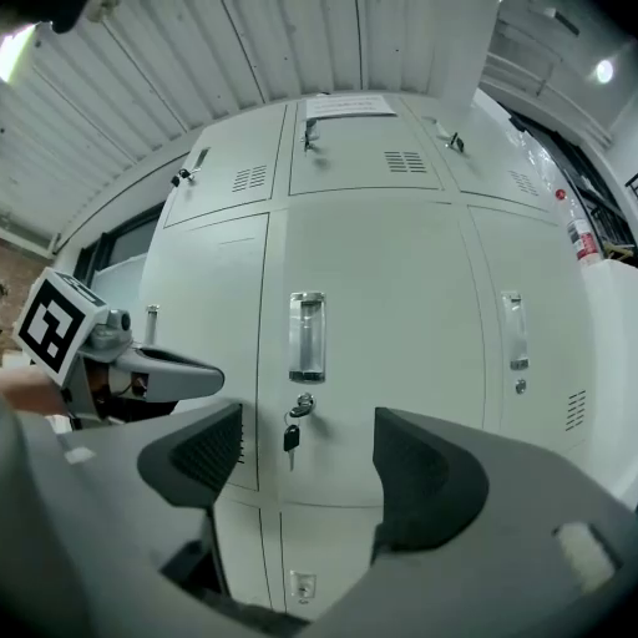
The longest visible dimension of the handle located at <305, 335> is 4.4 inches.
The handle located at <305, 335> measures 1.7 inches across.
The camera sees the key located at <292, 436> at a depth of 6.6 inches.
